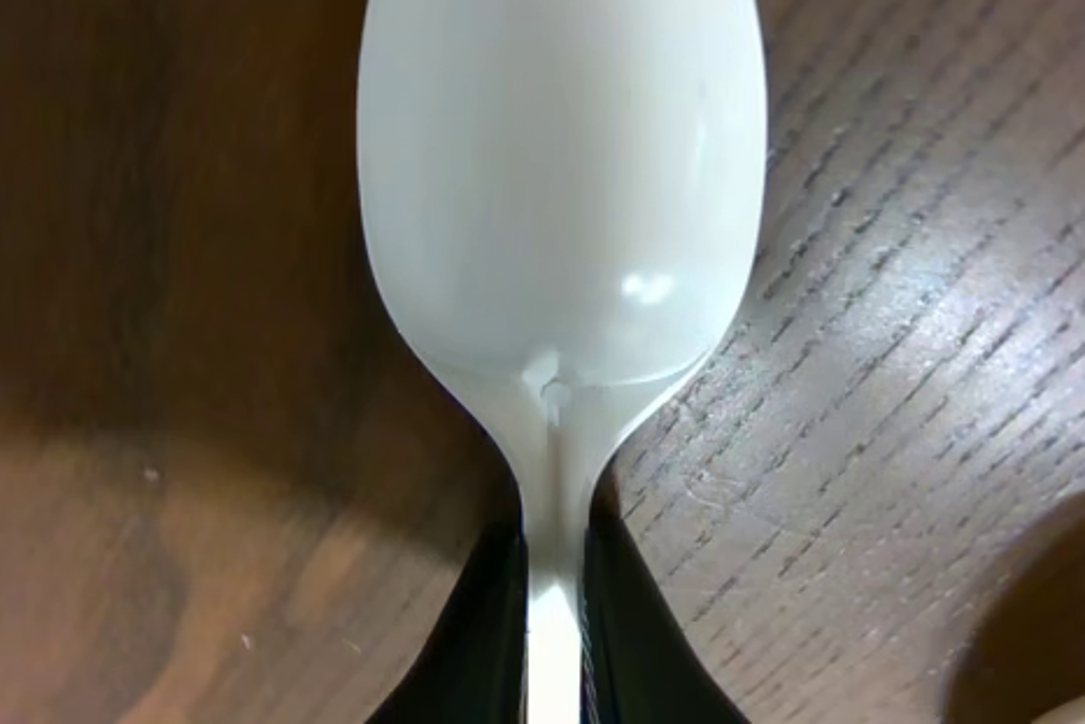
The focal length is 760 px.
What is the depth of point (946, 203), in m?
0.069
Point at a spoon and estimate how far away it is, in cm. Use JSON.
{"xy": [559, 103], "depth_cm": 6.2}
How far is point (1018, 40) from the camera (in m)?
0.063
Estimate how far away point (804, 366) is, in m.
0.078
